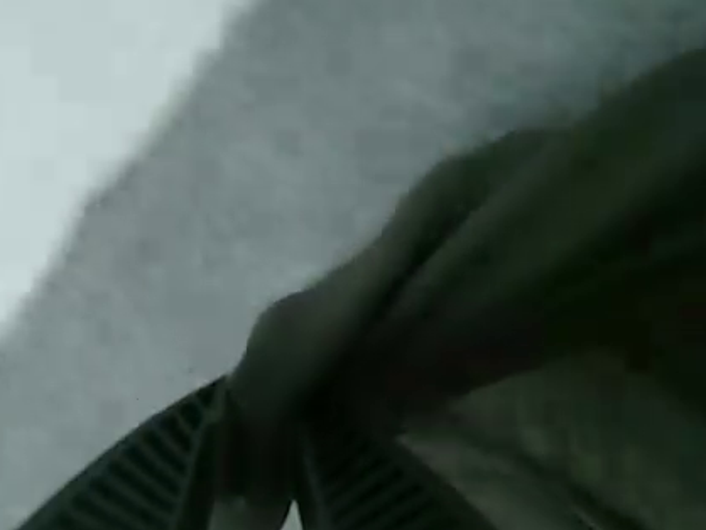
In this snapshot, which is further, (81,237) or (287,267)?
(81,237)

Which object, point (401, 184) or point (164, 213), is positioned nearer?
point (401, 184)

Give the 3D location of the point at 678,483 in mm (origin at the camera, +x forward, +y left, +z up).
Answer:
(208, -85, -57)

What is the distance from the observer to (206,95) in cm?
33.4

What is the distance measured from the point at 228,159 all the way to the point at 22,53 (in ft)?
0.312

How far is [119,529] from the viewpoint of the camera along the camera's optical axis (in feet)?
0.308

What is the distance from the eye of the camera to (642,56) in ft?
0.767

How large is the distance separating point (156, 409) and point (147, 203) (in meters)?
0.093

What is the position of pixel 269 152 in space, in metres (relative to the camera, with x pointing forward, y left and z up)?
(0.307, 0.034, 0.046)

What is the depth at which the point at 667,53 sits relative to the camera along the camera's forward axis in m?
0.229

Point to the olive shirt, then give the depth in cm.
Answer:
[607, 282], 21.3 cm

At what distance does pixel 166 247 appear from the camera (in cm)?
32.9

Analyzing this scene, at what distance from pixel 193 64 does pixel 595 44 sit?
18.1cm

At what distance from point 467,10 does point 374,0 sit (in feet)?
0.135

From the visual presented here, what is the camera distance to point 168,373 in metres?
0.314

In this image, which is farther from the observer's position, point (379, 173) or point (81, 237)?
point (81, 237)

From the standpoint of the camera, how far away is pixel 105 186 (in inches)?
14.17

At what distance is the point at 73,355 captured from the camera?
1.145 ft
